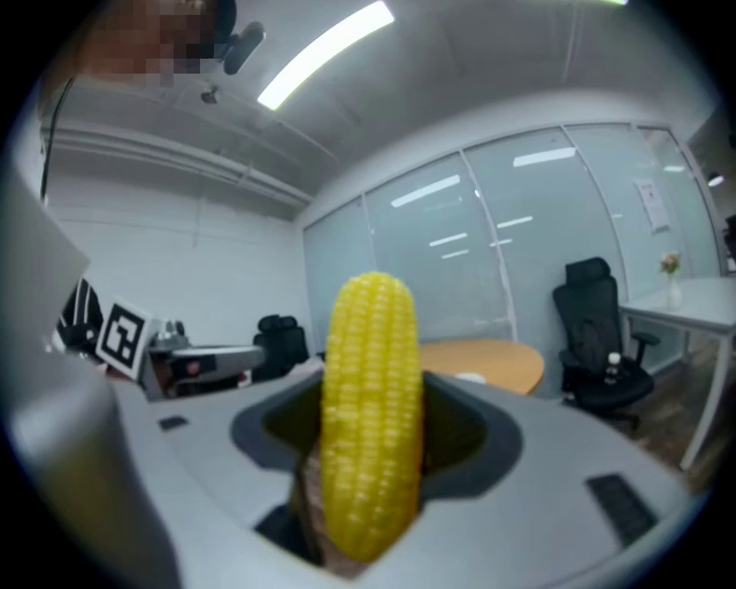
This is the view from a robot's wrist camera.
Prompt: How far is the spot at pixel x=372, y=211 from me, looking through this camera?
Response: 1.7 meters

Prompt: the spot at pixel x=322, y=182 vs the spot at pixel x=215, y=252, which is further away
Response: the spot at pixel x=322, y=182

Prompt: Under 1 meter from the camera, the spot at pixel x=323, y=231?
Response: no

Prompt: How far into the scene is the spot at pixel x=487, y=175, counting from the camera?
Response: 1.1 meters

Prompt: Please tell me the depth of the spot at pixel x=428, y=314 as seen from the camera.
Response: 1.4 meters

Prompt: What's the z-distance of the spot at pixel x=459, y=280 from the camera?
Response: 1.3 meters

